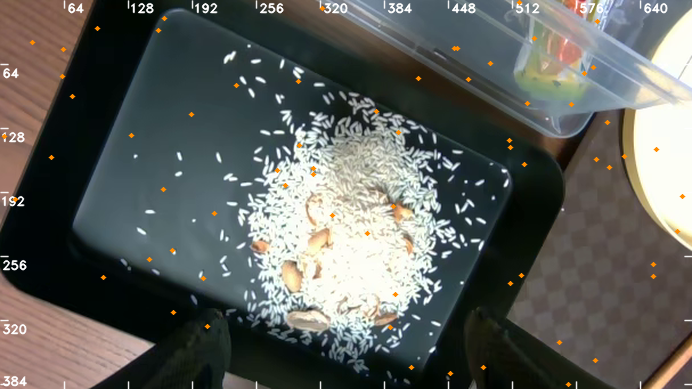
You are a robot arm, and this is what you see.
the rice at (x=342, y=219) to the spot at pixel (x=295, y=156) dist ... 1.9 in.
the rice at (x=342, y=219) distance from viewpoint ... 9.3 in.
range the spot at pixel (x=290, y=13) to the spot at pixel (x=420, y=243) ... 6.5 in.
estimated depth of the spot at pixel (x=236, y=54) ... 8.8 in.
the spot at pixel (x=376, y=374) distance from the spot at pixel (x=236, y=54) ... 8.9 in.
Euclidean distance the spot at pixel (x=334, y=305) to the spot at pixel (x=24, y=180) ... 7.3 in.
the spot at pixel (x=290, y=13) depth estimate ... 8.9 in.
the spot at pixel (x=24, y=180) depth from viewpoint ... 7.4 in.
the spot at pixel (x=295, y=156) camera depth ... 9.2 in.
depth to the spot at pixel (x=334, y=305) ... 9.5 in.
